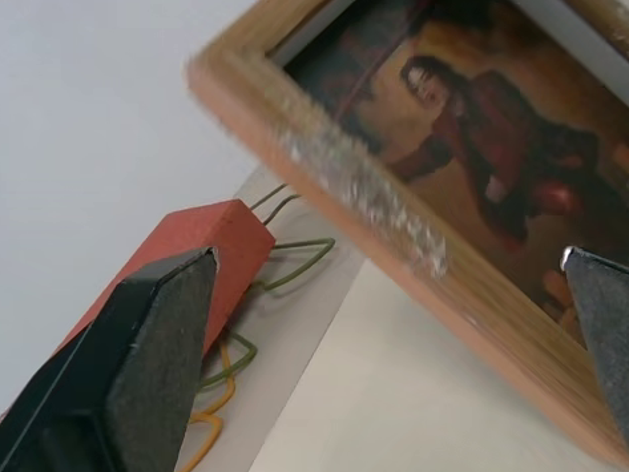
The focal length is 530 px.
Query: Tell me the distance between the camera and the surface at (x=339, y=63).
Result: Depth: 171 millimetres.
Query: If you measured straight from the surface at (x=455, y=387) to the surface at (x=358, y=180) with a ruler, what would you get?
Result: Roughly 108 millimetres.
Query: For my depth test, please say which of the surface at (x=343, y=101) and the surface at (x=455, y=387) is the farther object.
Result: The more distant is the surface at (x=455, y=387).
Query: What's the z-distance of the surface at (x=277, y=115) from the camera?
Result: About 153 millimetres.
Query: Judging from the image, how far is the surface at (x=339, y=63) from the surface at (x=343, y=101)?
Result: My estimate is 14 millimetres.
